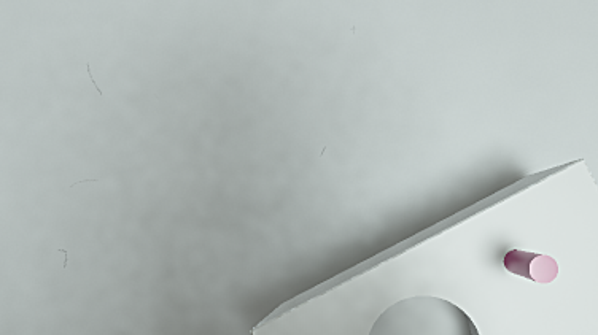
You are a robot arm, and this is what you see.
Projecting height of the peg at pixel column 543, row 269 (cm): 2.8 centimetres
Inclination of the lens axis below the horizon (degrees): 81°
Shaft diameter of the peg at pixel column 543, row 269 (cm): 0.7 centimetres
